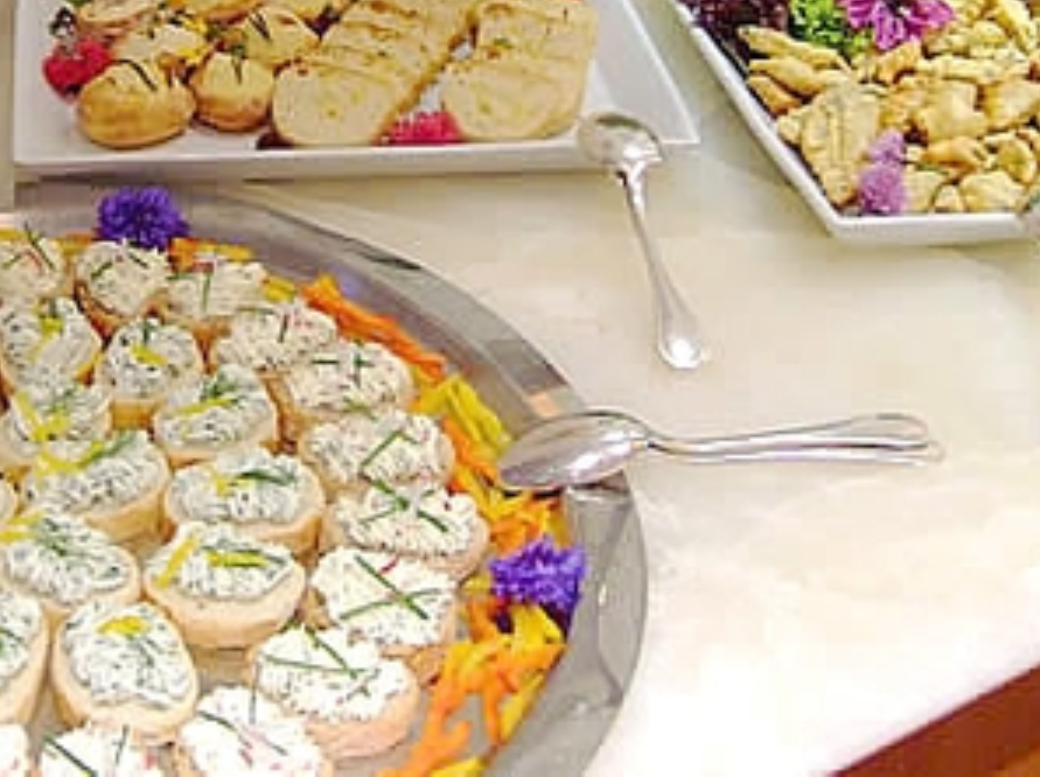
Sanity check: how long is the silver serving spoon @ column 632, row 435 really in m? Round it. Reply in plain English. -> The longest side of the silver serving spoon @ column 632, row 435 is approximately 0.2 m.
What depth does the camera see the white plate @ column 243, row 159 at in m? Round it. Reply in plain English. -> The photo places the white plate @ column 243, row 159 at a depth of 1.7 m.
